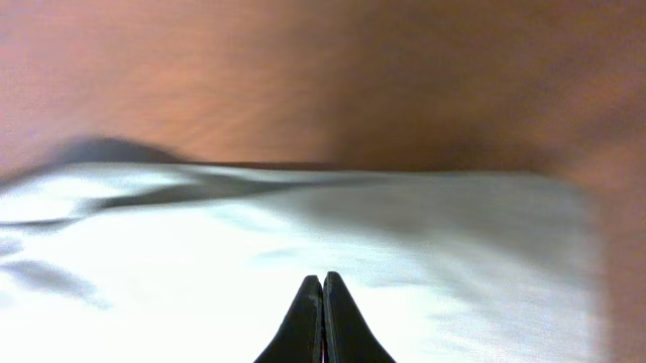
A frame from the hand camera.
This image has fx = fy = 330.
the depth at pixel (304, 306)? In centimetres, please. 7.5 centimetres
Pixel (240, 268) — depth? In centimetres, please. 16.9 centimetres
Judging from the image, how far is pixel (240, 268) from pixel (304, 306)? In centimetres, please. 10.3 centimetres
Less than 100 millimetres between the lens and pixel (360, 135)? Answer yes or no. no
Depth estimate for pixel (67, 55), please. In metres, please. 0.189 metres
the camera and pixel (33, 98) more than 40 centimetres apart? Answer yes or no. no
